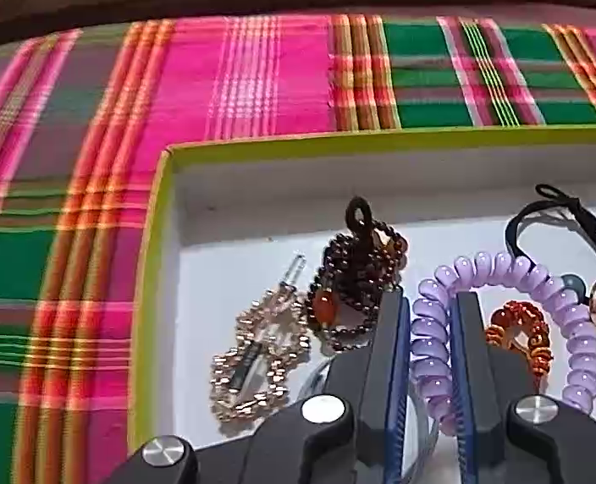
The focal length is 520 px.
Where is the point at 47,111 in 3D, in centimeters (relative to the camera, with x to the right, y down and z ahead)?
(-14.0, -6.4, 25.4)

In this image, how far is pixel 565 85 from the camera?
25.9cm

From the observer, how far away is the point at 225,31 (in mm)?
289

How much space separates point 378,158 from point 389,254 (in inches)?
1.56

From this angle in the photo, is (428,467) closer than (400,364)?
No

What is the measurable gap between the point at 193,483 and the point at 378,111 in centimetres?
20.8

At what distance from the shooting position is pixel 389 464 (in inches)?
2.93

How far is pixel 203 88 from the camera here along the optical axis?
0.26 m

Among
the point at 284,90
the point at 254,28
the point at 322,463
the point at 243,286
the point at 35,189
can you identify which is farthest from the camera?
the point at 254,28

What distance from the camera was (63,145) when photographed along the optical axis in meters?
0.24

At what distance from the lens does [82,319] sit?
186 millimetres

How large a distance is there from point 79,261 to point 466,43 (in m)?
0.24

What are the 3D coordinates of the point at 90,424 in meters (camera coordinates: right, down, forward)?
(-0.074, 0.063, 0.163)

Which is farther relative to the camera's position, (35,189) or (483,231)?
(35,189)

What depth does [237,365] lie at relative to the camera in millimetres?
168

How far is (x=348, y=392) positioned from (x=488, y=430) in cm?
2.6

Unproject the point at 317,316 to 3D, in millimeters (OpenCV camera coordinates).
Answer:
(6, 25, 176)

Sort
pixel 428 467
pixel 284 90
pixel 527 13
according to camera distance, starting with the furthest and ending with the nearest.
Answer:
pixel 527 13
pixel 284 90
pixel 428 467

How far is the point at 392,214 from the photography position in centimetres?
20.6

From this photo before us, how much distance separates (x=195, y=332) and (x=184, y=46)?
0.578ft

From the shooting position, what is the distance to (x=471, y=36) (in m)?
0.29

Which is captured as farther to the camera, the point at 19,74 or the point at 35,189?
the point at 19,74

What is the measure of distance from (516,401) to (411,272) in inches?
4.53
